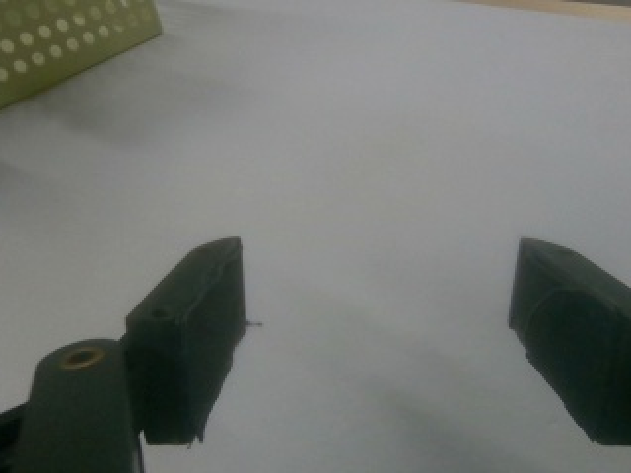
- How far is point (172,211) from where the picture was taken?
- ~228 millimeters.
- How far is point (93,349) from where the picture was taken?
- ~65 millimeters.
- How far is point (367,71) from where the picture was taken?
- ~312 millimeters.
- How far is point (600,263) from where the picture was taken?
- ~165 millimeters.
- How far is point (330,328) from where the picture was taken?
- ~164 millimeters.
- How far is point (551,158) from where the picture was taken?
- ~215 millimeters.
